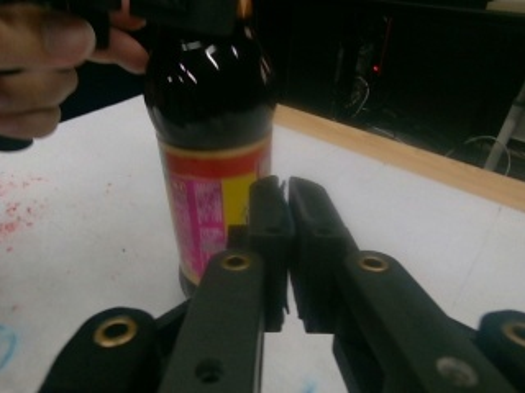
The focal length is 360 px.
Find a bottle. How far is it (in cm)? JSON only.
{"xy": [209, 77], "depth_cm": 14.6}
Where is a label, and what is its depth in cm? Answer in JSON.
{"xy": [209, 176], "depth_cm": 16.9}
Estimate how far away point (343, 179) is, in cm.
38.2
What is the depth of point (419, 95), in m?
1.806
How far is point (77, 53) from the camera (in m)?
0.131
